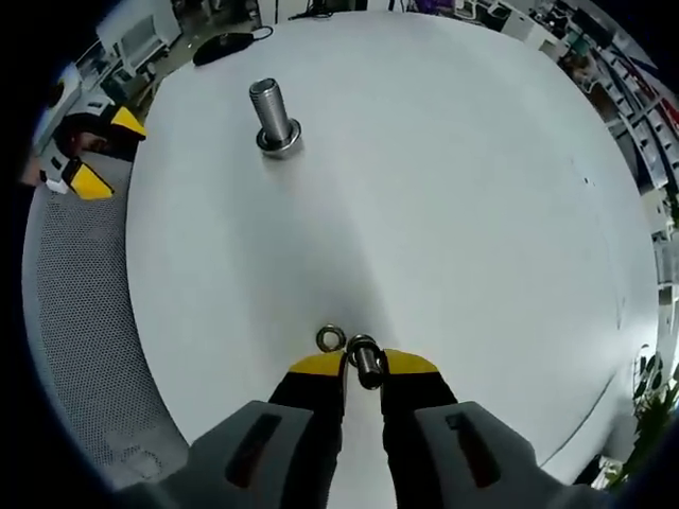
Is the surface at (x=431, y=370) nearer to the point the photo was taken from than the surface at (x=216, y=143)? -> Yep
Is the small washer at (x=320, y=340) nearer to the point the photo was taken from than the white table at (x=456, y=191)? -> Yep
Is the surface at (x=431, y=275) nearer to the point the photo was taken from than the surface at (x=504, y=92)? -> Yep
